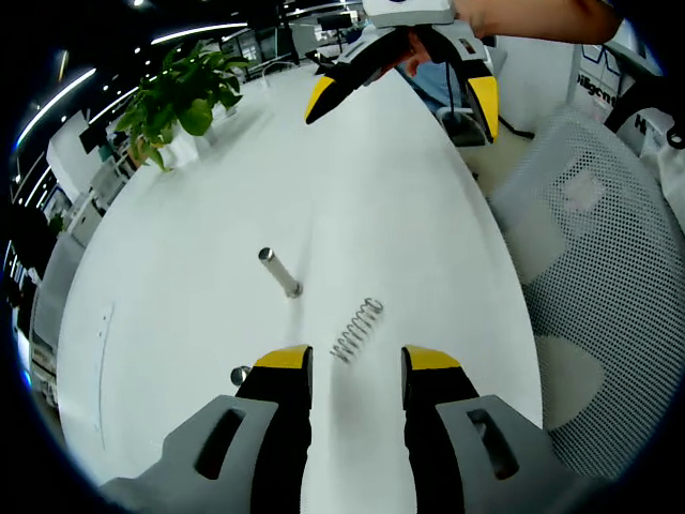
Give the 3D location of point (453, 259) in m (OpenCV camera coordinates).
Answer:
(0.091, 0.008, 0.187)

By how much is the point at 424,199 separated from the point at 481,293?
11.8 centimetres

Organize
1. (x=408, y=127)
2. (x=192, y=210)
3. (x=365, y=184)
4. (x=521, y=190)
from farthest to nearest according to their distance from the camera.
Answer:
(x=408, y=127) > (x=192, y=210) > (x=365, y=184) > (x=521, y=190)

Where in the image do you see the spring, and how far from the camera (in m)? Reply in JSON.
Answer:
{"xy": [355, 329], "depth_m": 0.165}

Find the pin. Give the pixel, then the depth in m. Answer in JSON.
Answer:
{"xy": [280, 272], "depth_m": 0.161}

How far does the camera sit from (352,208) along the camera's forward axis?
240 millimetres

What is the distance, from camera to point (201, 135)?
0.37m

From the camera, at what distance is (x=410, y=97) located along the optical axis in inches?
17.48

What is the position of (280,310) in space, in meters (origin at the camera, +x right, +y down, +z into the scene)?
(-0.060, 0.051, 0.182)

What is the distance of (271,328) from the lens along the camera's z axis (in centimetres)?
17.4

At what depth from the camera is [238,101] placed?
435 millimetres

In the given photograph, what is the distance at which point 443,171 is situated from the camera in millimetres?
259

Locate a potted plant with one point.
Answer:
[181,102]

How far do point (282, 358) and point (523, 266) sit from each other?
226 millimetres

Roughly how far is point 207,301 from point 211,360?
6.4cm

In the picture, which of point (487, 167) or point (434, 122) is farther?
point (487, 167)

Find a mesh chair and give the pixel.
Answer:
(599, 236)

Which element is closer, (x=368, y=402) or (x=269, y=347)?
(x=368, y=402)

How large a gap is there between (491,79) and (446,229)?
14.5 cm

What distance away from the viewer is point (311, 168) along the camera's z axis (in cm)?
29.8

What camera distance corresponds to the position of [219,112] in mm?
688
